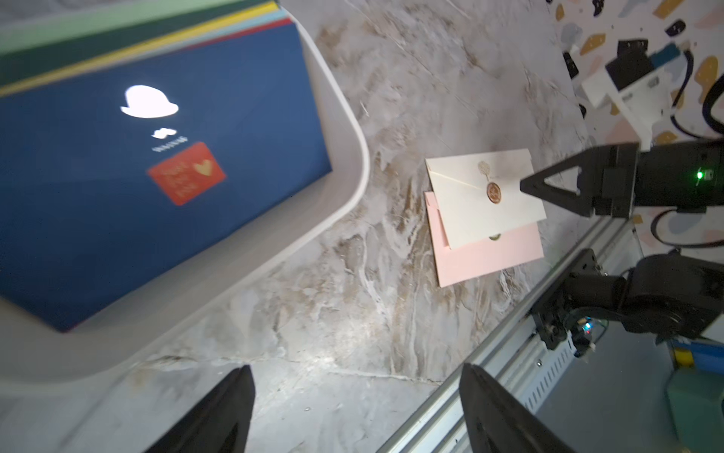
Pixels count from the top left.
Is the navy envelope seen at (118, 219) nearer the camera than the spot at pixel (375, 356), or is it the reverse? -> The nearer one is the navy envelope seen at (118, 219).
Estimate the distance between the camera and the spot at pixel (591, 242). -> 48.1 centimeters from the camera.
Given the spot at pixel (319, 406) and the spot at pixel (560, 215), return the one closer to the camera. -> Closer: the spot at pixel (319, 406)
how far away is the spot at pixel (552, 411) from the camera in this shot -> Its depth is about 37.9 centimeters.
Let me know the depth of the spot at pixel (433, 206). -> Depth: 31.6 centimeters.
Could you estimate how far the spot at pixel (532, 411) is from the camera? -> Looks like 35.9 centimeters.
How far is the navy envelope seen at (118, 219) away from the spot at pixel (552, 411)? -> 55.4 centimeters
